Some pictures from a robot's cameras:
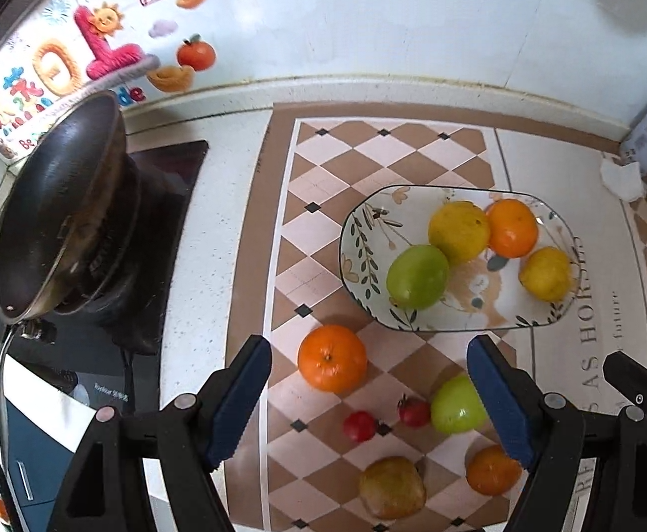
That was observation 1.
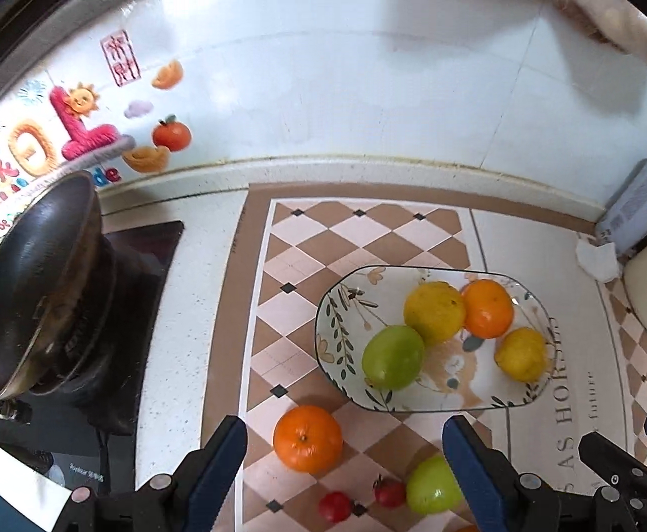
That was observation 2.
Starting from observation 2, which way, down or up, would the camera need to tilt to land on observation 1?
down
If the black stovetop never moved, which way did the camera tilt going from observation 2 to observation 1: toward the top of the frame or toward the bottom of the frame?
toward the bottom of the frame
